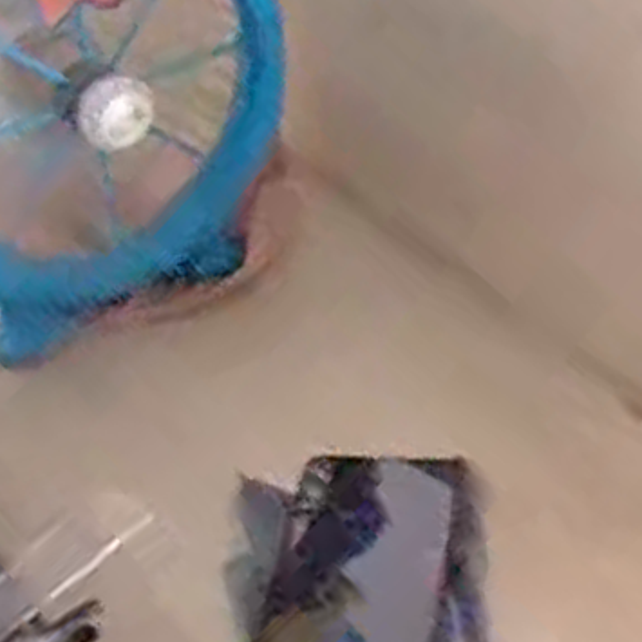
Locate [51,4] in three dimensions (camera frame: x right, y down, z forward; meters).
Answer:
(-0.132, -0.155, 0.646)

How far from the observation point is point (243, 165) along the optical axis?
0.77m

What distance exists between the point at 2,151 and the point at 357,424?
23.7cm

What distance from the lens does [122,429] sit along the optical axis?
75.7cm

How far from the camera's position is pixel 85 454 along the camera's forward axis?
74.9 centimetres

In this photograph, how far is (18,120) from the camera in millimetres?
698

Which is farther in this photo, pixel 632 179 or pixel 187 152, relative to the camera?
pixel 187 152

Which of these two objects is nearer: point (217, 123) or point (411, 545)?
point (411, 545)

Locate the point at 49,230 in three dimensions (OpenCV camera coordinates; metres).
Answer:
(-0.153, -0.050, 0.756)

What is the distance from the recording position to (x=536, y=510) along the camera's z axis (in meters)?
0.65

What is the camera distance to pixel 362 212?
2.457ft

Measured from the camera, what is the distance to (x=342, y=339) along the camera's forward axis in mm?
746

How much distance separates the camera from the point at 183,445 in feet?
2.46

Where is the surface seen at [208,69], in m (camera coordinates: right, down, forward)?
(-0.062, -0.140, 0.749)

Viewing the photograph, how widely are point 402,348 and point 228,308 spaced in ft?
0.35

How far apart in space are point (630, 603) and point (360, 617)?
118mm

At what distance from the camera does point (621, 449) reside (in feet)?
2.10

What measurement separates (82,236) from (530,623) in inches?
12.79

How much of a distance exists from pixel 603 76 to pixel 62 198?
304 mm

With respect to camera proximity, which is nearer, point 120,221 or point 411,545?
point 411,545
